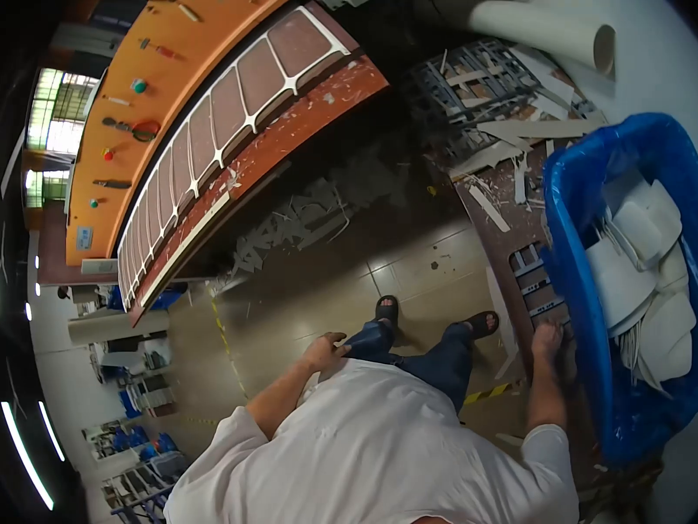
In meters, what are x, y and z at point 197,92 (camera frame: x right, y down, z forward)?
(-0.477, -0.532, 0.614)

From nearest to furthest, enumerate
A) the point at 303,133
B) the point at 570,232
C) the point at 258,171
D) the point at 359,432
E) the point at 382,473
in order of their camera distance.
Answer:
the point at 382,473
the point at 359,432
the point at 570,232
the point at 303,133
the point at 258,171

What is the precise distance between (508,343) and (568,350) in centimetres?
53.9

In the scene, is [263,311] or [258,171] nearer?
[258,171]

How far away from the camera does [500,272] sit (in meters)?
0.674

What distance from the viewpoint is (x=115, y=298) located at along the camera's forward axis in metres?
1.503

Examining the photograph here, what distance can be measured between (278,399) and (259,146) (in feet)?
1.708

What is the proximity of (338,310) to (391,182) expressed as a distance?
2.666 ft

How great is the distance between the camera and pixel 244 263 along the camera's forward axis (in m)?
2.013

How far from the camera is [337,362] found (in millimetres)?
591

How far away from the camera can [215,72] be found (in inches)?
22.55

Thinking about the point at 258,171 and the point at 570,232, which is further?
the point at 258,171

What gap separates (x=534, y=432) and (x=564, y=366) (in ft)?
1.394

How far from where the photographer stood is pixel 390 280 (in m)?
1.400

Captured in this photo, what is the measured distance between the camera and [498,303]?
3.681ft

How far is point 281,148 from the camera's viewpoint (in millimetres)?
508

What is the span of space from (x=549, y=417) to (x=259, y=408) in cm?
48.8

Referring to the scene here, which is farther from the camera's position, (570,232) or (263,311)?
(263,311)

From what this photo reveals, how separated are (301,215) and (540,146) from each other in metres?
1.394

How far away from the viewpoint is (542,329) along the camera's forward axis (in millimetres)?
515

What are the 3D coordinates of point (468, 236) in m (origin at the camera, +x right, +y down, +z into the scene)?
(0.574, -0.129, 1.200)

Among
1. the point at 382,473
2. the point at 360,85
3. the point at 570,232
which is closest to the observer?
the point at 382,473

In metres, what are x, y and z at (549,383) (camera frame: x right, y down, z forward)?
(0.359, 0.214, 0.342)
